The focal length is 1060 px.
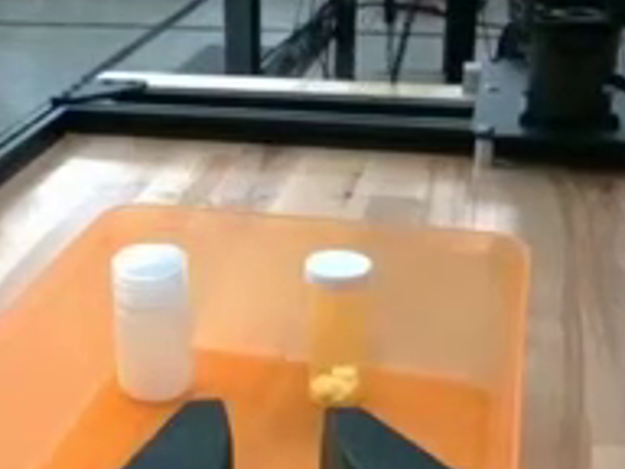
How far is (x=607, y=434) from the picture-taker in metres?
0.435

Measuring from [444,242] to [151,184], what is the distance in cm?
29.9

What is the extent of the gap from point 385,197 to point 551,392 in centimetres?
24.5

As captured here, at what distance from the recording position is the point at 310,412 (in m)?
0.443

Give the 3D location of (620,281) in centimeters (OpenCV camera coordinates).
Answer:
(15.7, 2.5, 56.6)

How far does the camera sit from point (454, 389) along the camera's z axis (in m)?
0.463

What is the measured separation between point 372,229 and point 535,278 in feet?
0.468

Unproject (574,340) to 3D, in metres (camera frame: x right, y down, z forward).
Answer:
(0.120, 0.050, 0.508)

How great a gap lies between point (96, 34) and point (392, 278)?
12.600ft

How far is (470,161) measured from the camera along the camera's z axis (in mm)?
744

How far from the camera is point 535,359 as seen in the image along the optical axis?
1.610 ft

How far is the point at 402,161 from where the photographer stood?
745 millimetres

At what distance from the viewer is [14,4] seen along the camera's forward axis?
15.075ft

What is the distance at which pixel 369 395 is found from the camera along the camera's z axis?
45.6 cm

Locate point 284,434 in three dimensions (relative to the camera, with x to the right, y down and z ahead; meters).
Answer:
(-0.012, 0.081, 0.427)

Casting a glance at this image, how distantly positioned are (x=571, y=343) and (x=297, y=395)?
0.137 m

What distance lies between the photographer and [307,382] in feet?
1.531

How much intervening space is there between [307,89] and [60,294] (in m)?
0.444
